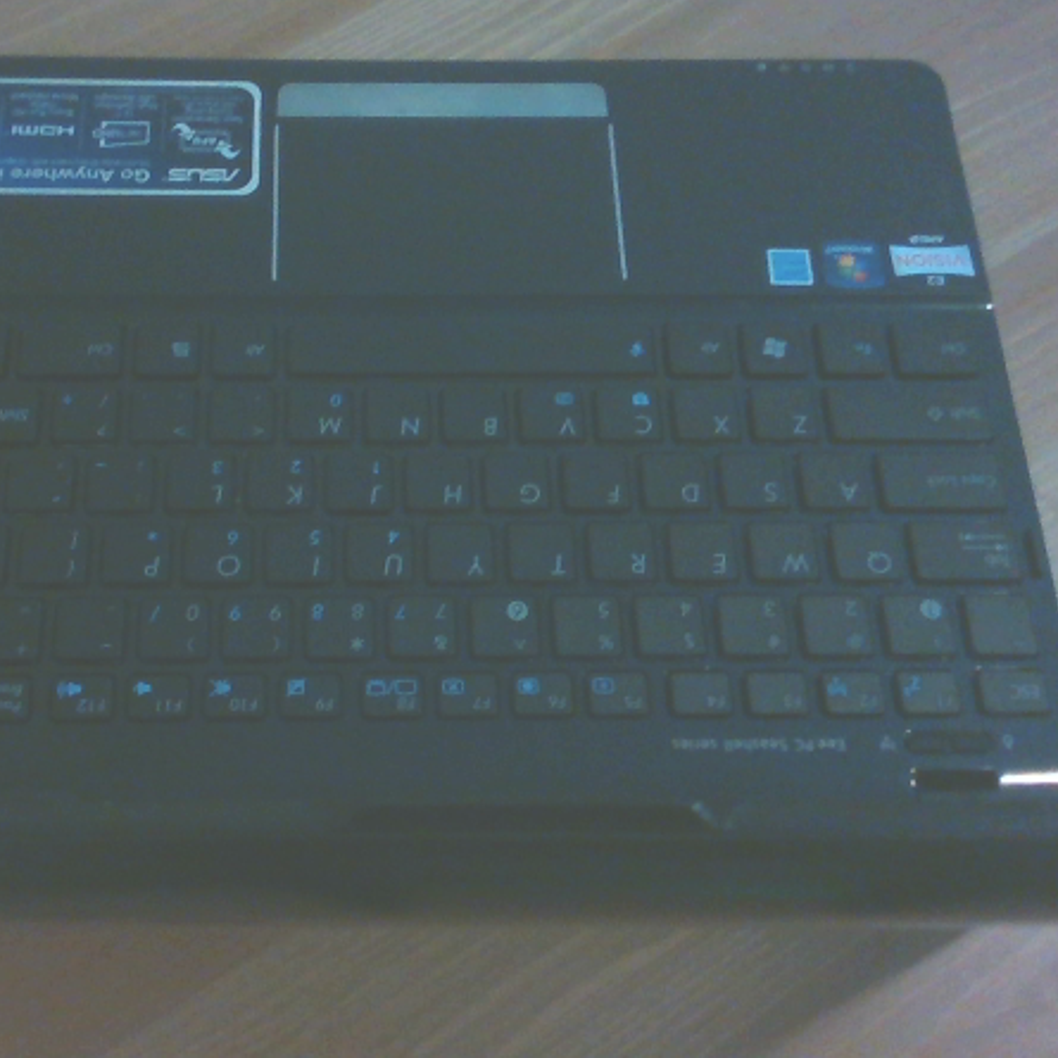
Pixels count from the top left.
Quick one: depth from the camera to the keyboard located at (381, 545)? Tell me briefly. Approximately 33.0 cm.
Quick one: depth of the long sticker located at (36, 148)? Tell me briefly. Approximately 36.6 cm.
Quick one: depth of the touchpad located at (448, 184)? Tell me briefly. Approximately 36.7 cm.
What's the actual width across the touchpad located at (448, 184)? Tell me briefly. About 8.7 cm, judging by the image.
